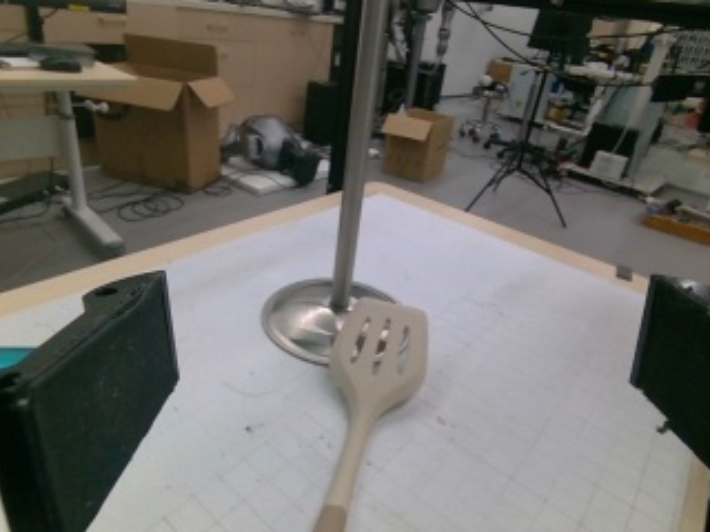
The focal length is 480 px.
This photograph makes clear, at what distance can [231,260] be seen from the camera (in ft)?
1.83

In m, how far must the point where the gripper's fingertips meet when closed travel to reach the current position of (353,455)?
0.25

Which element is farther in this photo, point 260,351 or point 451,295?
point 451,295

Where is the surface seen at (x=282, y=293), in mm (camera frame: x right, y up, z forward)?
(-74, -29, 497)

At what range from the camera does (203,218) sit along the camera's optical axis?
2.15m

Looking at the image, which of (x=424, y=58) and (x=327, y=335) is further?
(x=424, y=58)

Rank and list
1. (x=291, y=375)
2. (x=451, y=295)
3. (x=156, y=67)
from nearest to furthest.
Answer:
(x=291, y=375) → (x=451, y=295) → (x=156, y=67)

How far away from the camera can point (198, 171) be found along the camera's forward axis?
239.2 cm

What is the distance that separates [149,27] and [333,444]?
2713 millimetres

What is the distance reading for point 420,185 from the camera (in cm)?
300.5

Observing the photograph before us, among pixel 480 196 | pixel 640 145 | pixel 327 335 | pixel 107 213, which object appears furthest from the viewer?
pixel 640 145

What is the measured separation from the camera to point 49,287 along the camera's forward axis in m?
0.47

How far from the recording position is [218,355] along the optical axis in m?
0.41

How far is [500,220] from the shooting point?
2.64 meters

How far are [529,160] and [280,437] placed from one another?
12.082ft

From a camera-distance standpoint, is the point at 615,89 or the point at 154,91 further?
the point at 615,89

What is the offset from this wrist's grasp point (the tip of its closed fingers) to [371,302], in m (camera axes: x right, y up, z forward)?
(0.005, -0.025, 0.319)

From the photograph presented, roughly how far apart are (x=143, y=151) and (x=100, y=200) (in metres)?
0.33

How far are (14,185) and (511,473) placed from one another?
245.2cm

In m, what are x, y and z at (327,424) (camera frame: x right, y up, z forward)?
(-0.021, -0.118, 0.357)

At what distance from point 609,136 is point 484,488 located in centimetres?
377.9

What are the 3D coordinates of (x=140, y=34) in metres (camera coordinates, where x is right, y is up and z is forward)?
(-1.090, 1.179, 2.433)

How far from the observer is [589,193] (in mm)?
3309

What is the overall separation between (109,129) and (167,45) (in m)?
0.50

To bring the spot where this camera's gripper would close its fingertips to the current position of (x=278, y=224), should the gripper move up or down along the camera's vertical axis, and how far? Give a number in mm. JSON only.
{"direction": "up", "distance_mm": 65}

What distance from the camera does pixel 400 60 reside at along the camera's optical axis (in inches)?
158.53

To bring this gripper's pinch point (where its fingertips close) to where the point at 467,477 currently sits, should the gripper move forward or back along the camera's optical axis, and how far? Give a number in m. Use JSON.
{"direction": "forward", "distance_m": 0.216}
